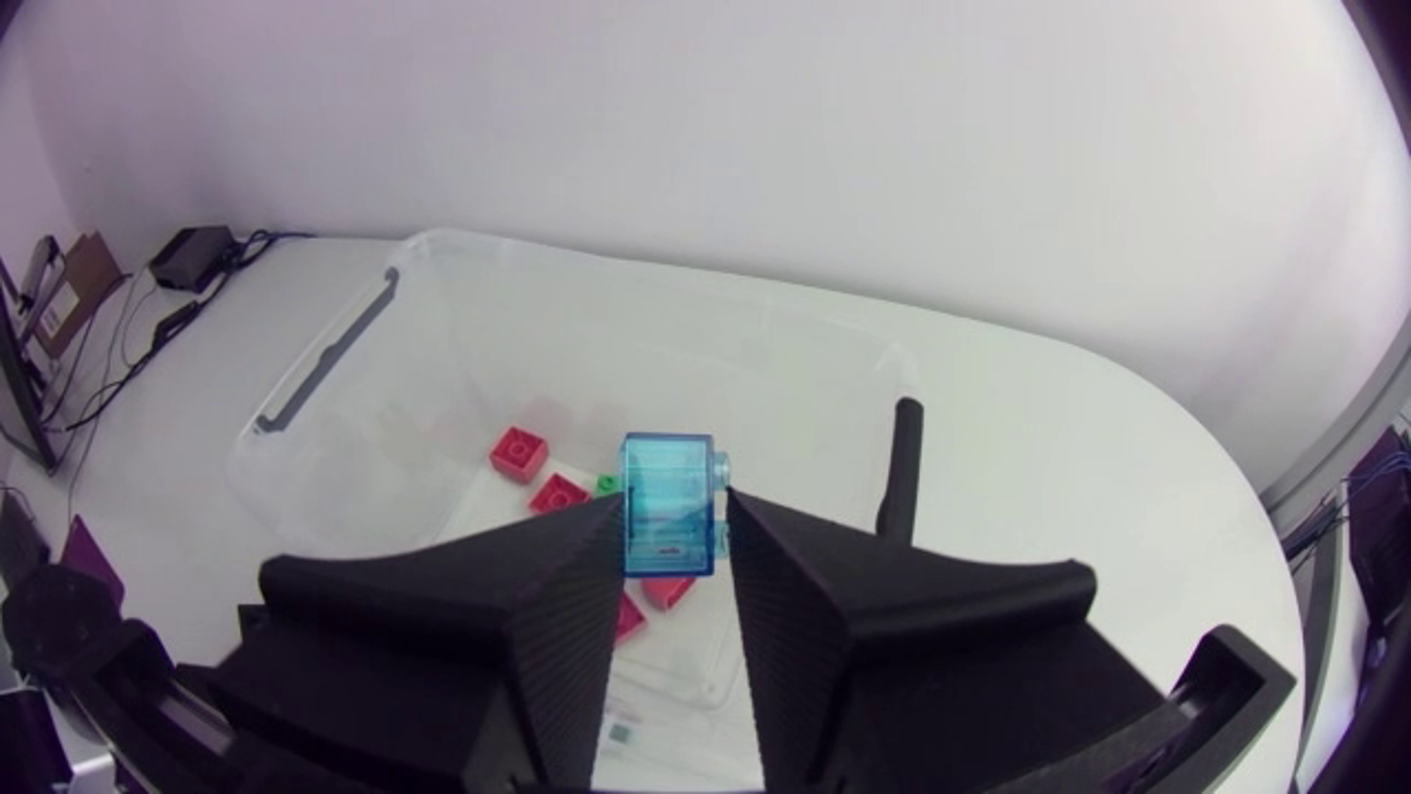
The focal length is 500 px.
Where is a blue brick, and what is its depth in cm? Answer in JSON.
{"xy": [671, 506], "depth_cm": 10.7}
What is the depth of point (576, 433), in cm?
33.2
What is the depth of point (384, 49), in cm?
37.2
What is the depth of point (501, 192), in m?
0.503
